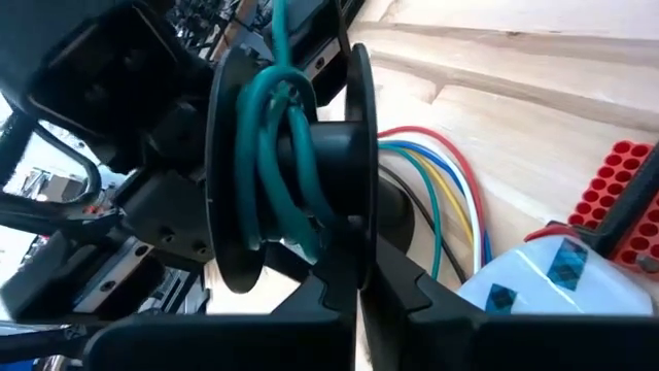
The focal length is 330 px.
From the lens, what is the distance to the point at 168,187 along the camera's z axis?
0.422ft

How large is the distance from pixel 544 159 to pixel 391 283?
0.717ft

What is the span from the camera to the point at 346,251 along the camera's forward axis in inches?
3.21

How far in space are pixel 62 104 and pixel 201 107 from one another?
4.9 cm

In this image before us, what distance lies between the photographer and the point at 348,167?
3.92 inches

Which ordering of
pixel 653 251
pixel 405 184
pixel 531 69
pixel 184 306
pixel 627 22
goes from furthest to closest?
pixel 184 306, pixel 405 184, pixel 531 69, pixel 627 22, pixel 653 251

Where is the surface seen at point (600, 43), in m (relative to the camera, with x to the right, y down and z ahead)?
(0.193, -0.098, 0.234)

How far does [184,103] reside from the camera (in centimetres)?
14.0

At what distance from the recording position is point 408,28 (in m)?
0.444

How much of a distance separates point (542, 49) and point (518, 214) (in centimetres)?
14.2

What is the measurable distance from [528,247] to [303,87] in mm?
116

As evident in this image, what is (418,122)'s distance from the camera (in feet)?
1.163

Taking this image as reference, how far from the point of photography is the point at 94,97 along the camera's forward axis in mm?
119

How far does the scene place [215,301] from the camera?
59.3 centimetres

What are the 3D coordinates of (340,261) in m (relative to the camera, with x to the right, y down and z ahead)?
(0.003, 0.018, 0.076)

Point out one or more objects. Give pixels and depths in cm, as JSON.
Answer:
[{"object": "black spool", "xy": [288, 164], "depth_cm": 9.7}]

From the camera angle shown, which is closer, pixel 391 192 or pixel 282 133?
pixel 282 133

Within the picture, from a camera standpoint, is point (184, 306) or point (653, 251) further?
point (184, 306)
